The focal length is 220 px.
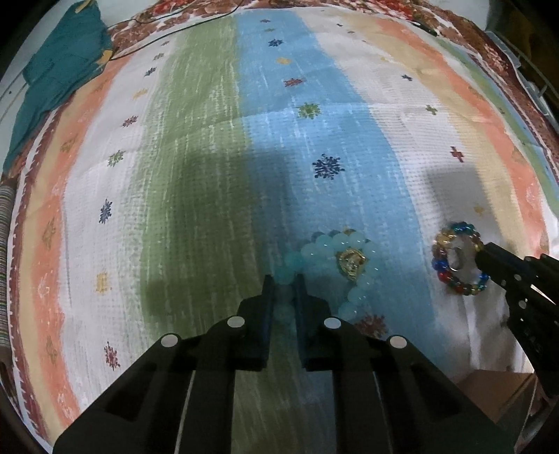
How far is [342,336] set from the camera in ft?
0.218

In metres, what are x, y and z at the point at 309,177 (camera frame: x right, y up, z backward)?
(0.018, 0.038, -0.149)

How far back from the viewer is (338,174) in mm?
149

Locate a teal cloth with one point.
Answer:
[59,77]

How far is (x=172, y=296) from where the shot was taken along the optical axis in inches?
4.71

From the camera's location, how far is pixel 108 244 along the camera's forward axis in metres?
0.129

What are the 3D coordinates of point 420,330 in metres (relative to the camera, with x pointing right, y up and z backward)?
(0.095, -0.070, -0.115)

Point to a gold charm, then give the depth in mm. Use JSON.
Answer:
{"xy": [352, 262], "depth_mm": 131}

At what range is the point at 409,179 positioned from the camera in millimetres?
147

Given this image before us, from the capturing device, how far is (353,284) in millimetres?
126

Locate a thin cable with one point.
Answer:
(182, 27)

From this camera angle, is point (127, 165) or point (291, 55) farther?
point (291, 55)

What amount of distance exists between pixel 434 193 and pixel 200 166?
189mm

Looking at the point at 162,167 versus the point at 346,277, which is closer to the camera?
the point at 346,277

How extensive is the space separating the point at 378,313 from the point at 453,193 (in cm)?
12.4

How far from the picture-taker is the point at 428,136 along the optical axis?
159mm

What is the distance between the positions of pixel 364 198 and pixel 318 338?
0.349ft

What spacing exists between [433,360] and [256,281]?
143mm

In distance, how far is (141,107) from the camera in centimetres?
18.0

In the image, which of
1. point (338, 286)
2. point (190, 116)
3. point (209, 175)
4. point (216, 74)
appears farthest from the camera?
point (216, 74)

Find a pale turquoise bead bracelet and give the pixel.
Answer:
[349, 244]
